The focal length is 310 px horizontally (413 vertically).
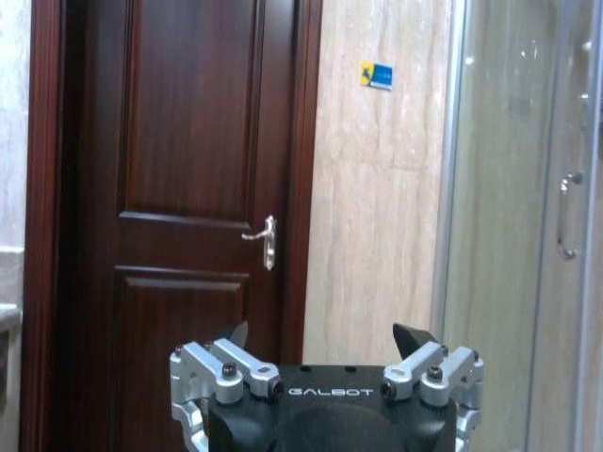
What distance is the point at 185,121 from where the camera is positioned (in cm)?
104.6

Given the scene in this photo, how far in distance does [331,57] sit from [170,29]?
554 mm

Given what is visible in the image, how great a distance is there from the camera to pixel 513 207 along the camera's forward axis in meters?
0.900

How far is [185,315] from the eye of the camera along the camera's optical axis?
105.3cm

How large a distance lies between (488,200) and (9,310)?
143.9cm

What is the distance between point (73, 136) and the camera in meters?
0.935

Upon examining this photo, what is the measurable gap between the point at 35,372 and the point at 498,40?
64.18 inches

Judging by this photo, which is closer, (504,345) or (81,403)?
(504,345)

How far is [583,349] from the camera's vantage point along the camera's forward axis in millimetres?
711

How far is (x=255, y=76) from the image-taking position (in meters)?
1.097

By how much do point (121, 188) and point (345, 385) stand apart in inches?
42.60

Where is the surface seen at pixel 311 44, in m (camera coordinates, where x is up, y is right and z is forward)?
(0.465, 0.017, 1.023)

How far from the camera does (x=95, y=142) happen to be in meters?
0.981

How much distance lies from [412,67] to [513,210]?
1.721 feet

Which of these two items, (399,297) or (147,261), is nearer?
(147,261)

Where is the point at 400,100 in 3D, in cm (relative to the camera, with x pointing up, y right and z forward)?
(35.8, 35.0, 112.7)

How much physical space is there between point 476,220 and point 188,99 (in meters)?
1.039

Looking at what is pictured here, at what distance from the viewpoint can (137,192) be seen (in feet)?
3.318

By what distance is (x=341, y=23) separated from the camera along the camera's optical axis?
42.13 inches

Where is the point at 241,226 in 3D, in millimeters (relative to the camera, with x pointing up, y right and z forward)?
(8, -230, 1091)

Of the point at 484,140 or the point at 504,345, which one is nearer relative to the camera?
the point at 504,345
